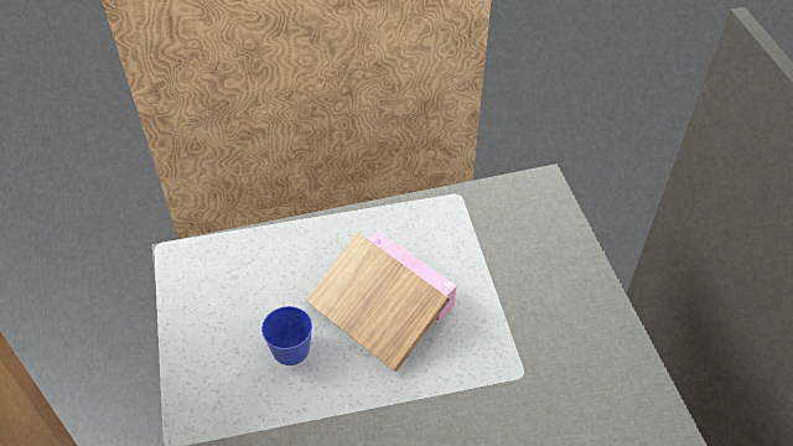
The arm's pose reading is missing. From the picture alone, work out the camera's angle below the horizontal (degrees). Approx. 50°.
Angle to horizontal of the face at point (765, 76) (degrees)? Approx. 90°.
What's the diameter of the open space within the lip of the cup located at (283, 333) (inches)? Approx. 2.2 inches.
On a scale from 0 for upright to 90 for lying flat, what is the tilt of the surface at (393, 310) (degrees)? Approx. 64°.
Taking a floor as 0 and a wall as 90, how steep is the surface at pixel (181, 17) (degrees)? Approx. 90°.
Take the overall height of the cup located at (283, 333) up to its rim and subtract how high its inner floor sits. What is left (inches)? Approx. 1.8 inches.
